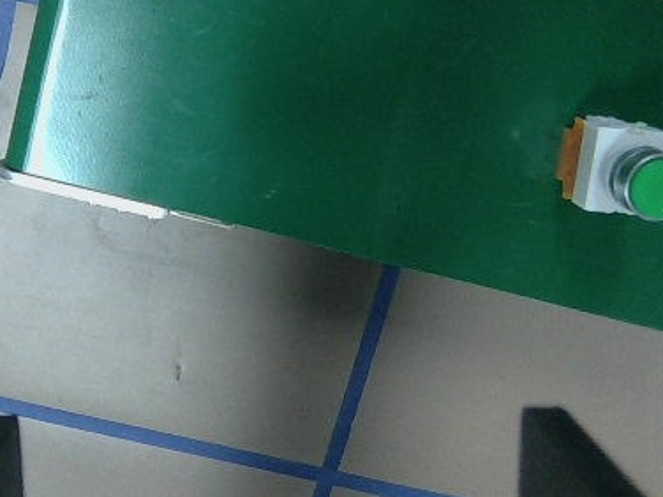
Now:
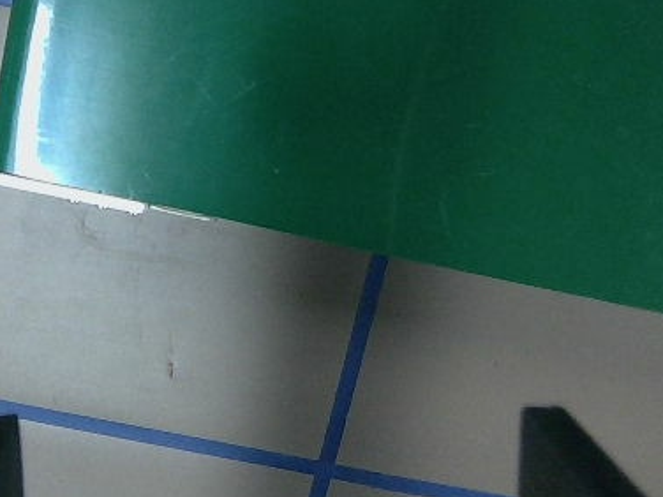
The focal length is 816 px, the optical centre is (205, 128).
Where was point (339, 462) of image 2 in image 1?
[342, 469]
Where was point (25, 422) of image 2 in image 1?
[28, 420]
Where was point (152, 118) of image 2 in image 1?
[175, 123]
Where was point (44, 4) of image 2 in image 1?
[71, 3]
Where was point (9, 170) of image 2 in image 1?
[27, 169]
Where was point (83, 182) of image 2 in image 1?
[99, 184]
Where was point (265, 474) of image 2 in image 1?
[267, 479]
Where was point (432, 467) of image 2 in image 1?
[435, 478]
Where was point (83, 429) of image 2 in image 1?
[88, 429]
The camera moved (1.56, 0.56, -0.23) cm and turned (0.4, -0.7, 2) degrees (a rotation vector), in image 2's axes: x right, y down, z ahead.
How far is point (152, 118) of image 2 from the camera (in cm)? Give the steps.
Match in image 1: (175, 123)
Lens distortion: small
With the camera's turn undone = (175, 123) rotated by (-0.4, 0.7, -2) degrees = (185, 130)
Disparity in x = 185 − 152 = 33 px
Pixels from centre = 185 − 205 = -20 px
Depth = (focal length × move right − pixels from centre × move ahead) / disparity = (816 × 1.56 − (-20) × (-0.23)) / 33 = (1272.96 − 4.6) / 33 = 1268.36 / 33 = 38.4 cm
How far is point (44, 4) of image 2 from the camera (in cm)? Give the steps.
Match in image 1: (71, 3)
Lens distortion: small
With the camera's turn undone = (71, 3) rotated by (-0.4, 0.7, -2) degrees = (77, 14)
Disparity in x = 77 − 44 = 33 px
Pixels from centre = 77 − 205 = -128 px
Depth = (focal length × move right − pixels from centre × move ahead) / disparity = (816 × 1.56 − (-128) × (-0.23)) / 33 = (1272.96 − 29.44) / 33 = 1243.52 / 33 = 37.7 cm
